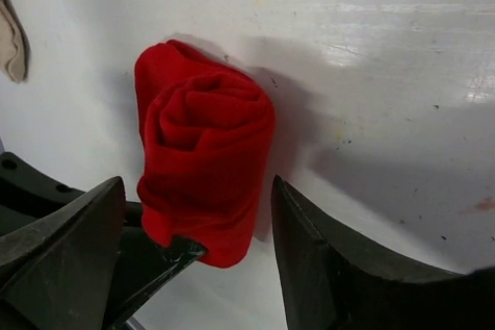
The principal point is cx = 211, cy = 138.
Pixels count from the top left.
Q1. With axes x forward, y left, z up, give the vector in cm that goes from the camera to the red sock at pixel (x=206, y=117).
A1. [14.7, 0.2, 0.8]

